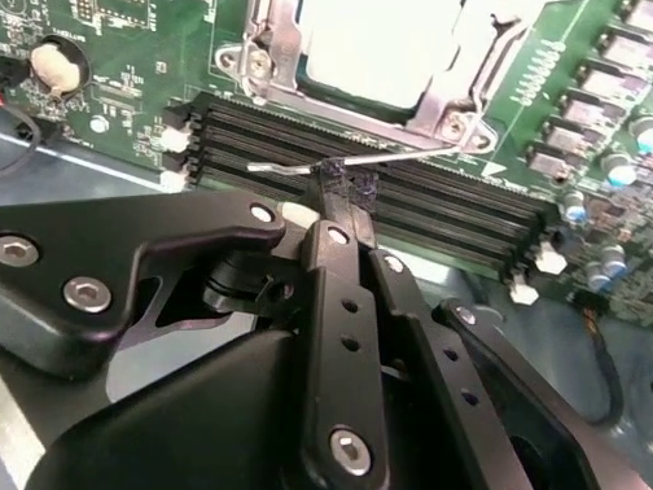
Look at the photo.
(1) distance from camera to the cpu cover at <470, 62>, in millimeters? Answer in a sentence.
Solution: From the viewpoint of this photo, the cpu cover at <470, 62> is 159 millimeters away.
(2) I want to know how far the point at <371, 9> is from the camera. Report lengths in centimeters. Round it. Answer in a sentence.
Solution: The z-distance from the camera to the point at <371, 9> is 15 centimeters.
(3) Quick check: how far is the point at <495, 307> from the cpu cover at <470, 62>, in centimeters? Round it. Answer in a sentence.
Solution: The segment joining the point at <495, 307> and the cpu cover at <470, 62> has a length of 11 centimeters.
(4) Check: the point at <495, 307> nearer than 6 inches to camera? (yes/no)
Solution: no
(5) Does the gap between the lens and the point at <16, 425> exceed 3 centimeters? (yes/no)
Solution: yes
